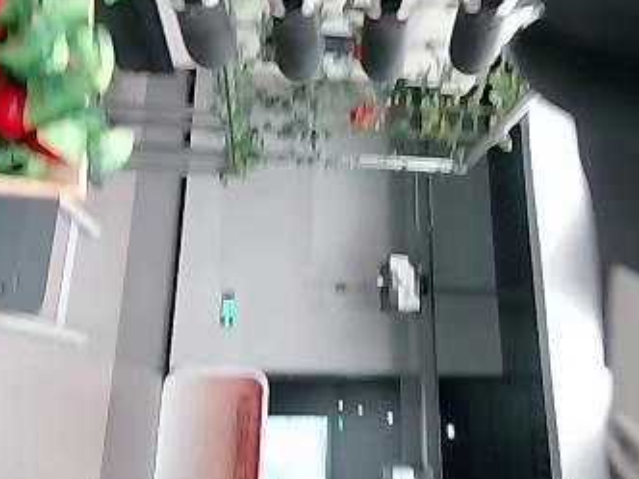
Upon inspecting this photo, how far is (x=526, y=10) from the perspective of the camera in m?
0.138

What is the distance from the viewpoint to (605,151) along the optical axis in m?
0.071

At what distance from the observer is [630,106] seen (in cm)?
6.5

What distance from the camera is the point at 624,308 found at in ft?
0.285

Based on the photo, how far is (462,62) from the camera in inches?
6.29

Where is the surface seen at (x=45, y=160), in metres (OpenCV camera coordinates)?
(-0.233, -0.067, 0.533)

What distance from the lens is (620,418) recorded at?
10.8cm

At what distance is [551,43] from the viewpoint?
67 millimetres

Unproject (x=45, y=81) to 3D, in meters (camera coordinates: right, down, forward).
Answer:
(-0.221, -0.127, 0.510)

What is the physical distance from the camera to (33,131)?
516 mm

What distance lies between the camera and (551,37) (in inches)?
2.62
